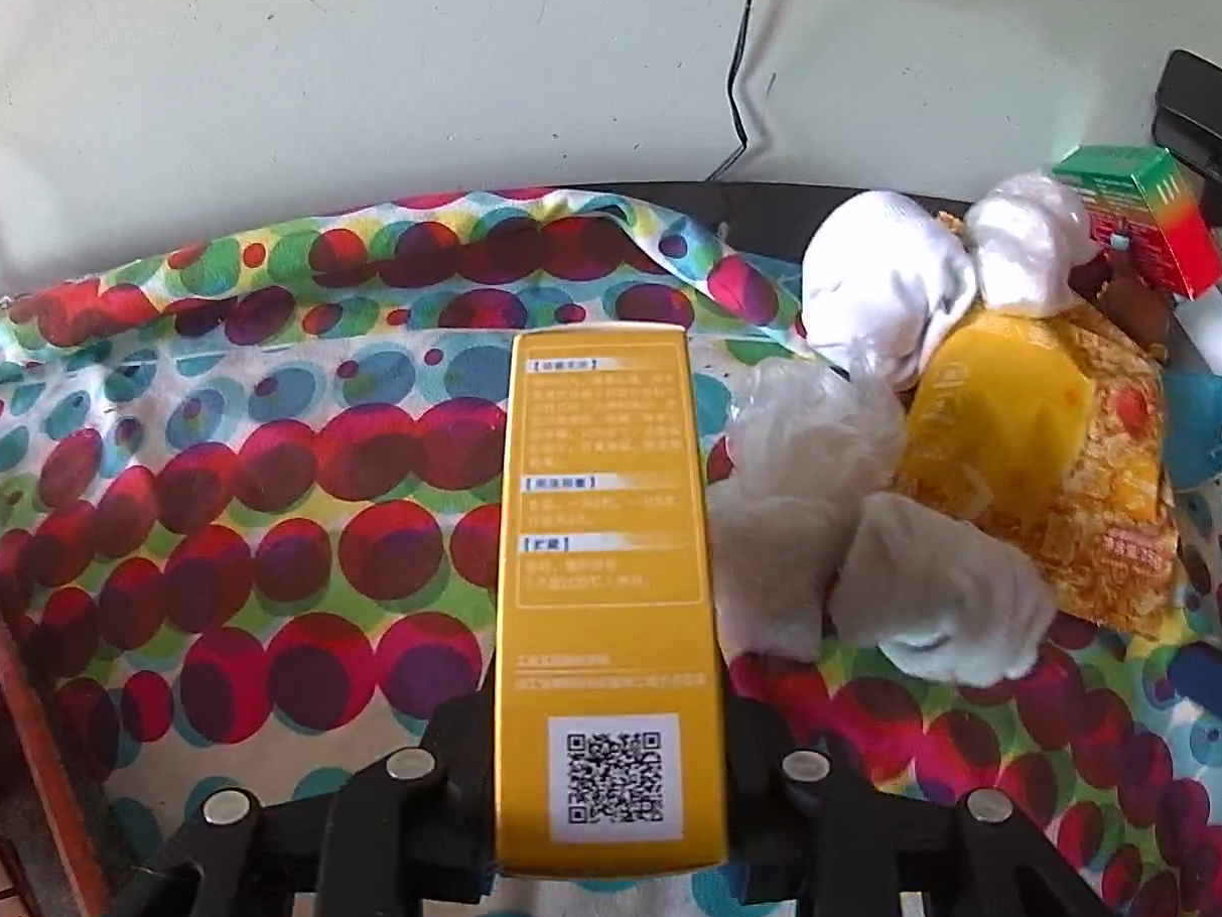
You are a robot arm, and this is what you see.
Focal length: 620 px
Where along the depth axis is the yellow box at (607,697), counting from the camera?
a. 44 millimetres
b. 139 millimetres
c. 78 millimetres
c. 78 millimetres
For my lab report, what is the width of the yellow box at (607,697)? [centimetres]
3.0 centimetres.
